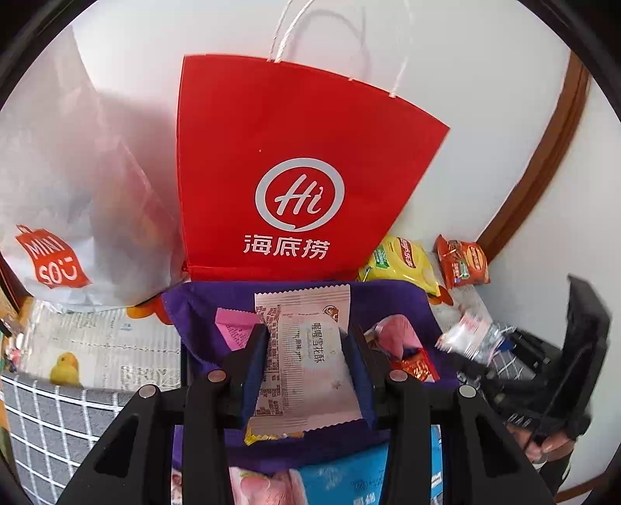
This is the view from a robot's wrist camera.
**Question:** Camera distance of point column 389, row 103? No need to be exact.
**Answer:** Somewhere near 0.15 meters.

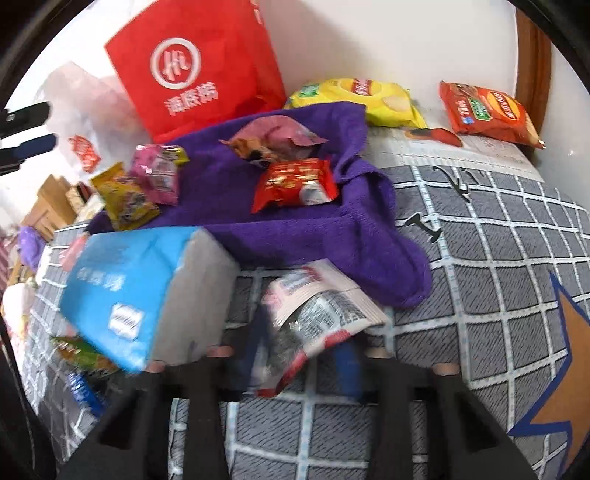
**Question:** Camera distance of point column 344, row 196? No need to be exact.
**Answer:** Somewhere near 0.14 meters.

